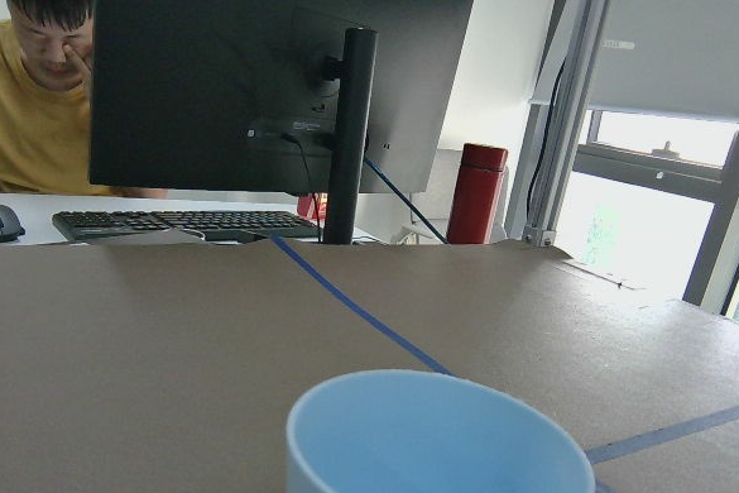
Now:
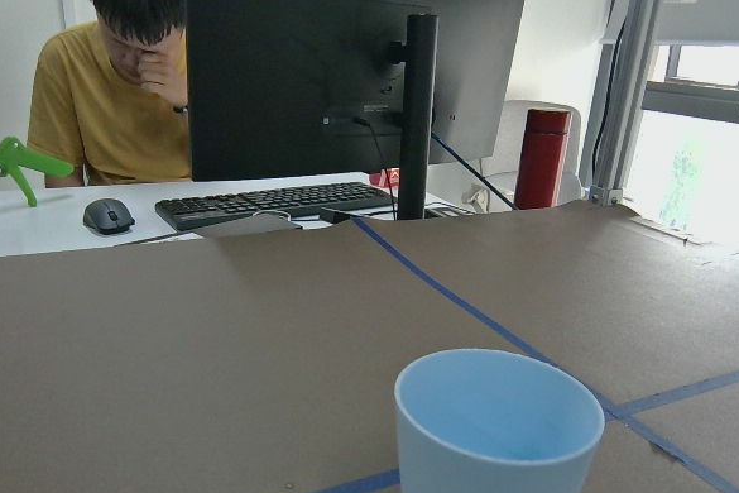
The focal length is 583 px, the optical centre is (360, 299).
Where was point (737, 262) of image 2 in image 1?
[672, 308]
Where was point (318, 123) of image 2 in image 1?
[243, 135]
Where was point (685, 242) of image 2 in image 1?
[619, 286]
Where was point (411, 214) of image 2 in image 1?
[337, 240]
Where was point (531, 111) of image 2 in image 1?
[467, 146]
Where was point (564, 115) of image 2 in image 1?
[500, 152]
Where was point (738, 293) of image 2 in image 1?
[678, 339]
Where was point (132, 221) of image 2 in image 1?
[20, 231]
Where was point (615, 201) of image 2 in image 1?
[548, 243]
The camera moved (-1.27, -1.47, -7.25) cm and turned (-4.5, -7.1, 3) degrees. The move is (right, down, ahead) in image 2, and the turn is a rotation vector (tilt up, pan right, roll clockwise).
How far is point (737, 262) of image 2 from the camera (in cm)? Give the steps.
Match in image 1: (672, 308)
Lens distortion: small
Corrected for the turn = (672, 308) rotated by (4.5, 7.1, -3) degrees = (772, 241)
Shift in x = 772 - 737 = 35 px
Pixels from centre = 772 - 360 = 412 px
Depth = (focal length × move right - pixels from centre × move ahead) / shift = (583 × (-1.27) - 412 × (-7.25)) / 35 = (-740.41 - (-2987)) / 35 = 2246.59 / 35 = 64.2 cm
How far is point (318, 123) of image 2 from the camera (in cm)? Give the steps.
Match in image 1: (243, 135)
Lens distortion: small
Corrected for the turn = (243, 135) rotated by (4.5, 7.1, -3) degrees = (305, 92)
Shift in y = 92 - 123 = -31 px
Pixels from centre = 92 - 299 = -207 px
Depth = (focal length × move down - pixels from centre × move ahead) / shift = (583 × (-1.47) - (-207) × (-7.25)) / (-31) = (-857.01 - 1500.75) / (-31) = -2357.76 / (-31) = 76.1 cm
